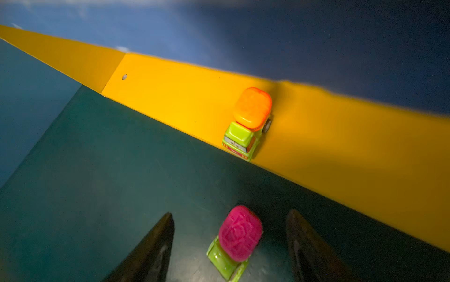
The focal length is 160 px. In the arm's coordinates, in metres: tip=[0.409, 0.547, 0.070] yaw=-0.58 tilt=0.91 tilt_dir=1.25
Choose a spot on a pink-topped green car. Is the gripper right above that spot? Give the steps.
Pink-topped green car: at (239, 233)
Going straight down, the gripper lands at: (233, 220)
Error right in the image ≈ 0.004 m
Error up in the image ≈ -0.007 m
Image right, in the arm's axes = (cos(yaw), sin(yaw)) = (cos(-0.58), sin(-0.58)) = (0.836, -0.548)
Image up, in the arm's axes = (-sin(yaw), cos(yaw)) = (0.548, 0.836)
Move = error right × image right + error up × image up = 0.004 × (0.836, -0.548) + (-0.007) × (0.548, 0.836) = (0.000, -0.008) m
Goal = tip + move = (0.409, 0.547) + (0.000, -0.008) = (0.409, 0.539) m
Distance to move = √(0.000² + (-0.008)²) = 0.008 m
Lined up (within 0.02 m)? 0.008 < 0.02, so yes
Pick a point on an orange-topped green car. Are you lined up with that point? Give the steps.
Orange-topped green car: at (252, 109)
Going straight down, the gripper lands at: (233, 220)
Error right in the image ≈ 0.020 m
Error up in the image ≈ 0.072 m
Image right, in the arm's axes = (cos(yaw), sin(yaw)) = (cos(-0.58), sin(-0.58)) = (0.836, -0.548)
Image up, in the arm's axes = (-sin(yaw), cos(yaw)) = (0.548, 0.836)
Move = error right × image right + error up × image up = 0.020 × (0.836, -0.548) + 0.072 × (0.548, 0.836) = (0.056, 0.049) m
Goal = tip + move = (0.409, 0.547) + (0.056, 0.049) = (0.465, 0.596) m
Distance to move = √(0.056² + 0.049²) = 0.074 m
Lined up (within 0.02 m)? 0.074 ≥ 0.02, so no
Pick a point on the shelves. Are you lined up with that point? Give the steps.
Shelves: at (170, 98)
Going straight down, the gripper lands at: (233, 220)
Error right in the image ≈ -0.086 m
Error up in the image ≈ 0.124 m
Image right, in the arm's axes = (cos(yaw), sin(yaw)) = (cos(-0.58), sin(-0.58)) = (0.836, -0.548)
Image up, in the arm's axes = (-sin(yaw), cos(yaw)) = (0.548, 0.836)
Move = error right × image right + error up × image up = -0.086 × (0.836, -0.548) + 0.124 × (0.548, 0.836) = (-0.004, 0.151) m
Goal = tip + move = (0.409, 0.547) + (-0.004, 0.151) = (0.405, 0.698) m
Distance to move = √((-0.004)² + 0.151²) = 0.151 m
Lined up (within 0.02 m)? 0.151 ≥ 0.02, so no
